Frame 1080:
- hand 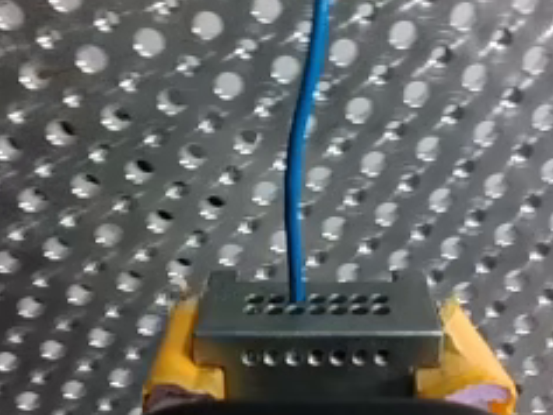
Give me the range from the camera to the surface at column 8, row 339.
around 27.8 cm

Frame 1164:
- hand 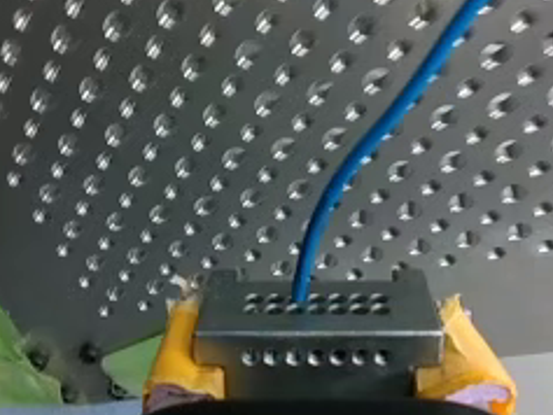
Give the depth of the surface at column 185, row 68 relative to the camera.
around 25.3 cm

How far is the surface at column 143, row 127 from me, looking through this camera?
around 27.0 cm

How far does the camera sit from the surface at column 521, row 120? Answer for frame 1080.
around 23.9 cm

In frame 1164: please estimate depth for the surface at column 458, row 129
around 25.6 cm

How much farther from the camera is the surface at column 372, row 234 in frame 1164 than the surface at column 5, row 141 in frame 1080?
4.5 cm

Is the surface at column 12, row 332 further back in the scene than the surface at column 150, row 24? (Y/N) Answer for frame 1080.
Y

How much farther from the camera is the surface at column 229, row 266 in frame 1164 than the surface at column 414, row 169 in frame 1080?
6.6 cm

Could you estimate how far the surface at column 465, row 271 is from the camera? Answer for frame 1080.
around 26.2 cm

